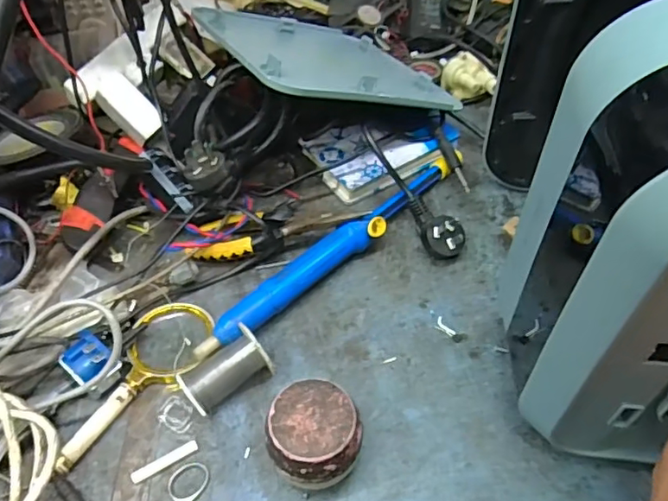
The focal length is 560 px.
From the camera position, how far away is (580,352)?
11.25 inches

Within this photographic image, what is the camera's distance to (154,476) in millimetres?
386

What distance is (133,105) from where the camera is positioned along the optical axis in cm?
53.8

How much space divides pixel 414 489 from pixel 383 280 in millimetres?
181

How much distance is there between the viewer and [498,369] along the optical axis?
17.08 inches

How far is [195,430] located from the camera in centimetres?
40.9

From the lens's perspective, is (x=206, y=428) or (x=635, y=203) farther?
(x=206, y=428)

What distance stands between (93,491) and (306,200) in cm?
31.4

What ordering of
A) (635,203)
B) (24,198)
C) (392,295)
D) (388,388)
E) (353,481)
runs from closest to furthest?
(635,203) → (353,481) → (388,388) → (392,295) → (24,198)

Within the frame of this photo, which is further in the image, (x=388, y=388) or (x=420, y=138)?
(x=420, y=138)

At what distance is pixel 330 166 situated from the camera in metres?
0.563

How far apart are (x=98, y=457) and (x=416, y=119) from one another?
1.403ft

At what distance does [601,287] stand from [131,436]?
0.330 metres

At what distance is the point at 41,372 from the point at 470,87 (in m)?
0.527

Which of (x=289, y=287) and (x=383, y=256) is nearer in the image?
(x=289, y=287)

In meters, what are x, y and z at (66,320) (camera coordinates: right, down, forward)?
(-0.213, 0.056, 0.449)

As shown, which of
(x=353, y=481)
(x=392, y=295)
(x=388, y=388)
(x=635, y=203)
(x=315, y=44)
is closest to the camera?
(x=635, y=203)

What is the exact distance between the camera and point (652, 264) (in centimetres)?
22.2

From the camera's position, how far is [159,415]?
41.6 cm

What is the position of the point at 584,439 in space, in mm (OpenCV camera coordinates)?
(157, 119, 353)

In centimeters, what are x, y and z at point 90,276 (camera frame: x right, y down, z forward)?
(-21.1, 2.3, 48.6)

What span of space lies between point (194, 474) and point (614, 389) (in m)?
0.273

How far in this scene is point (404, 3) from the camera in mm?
758
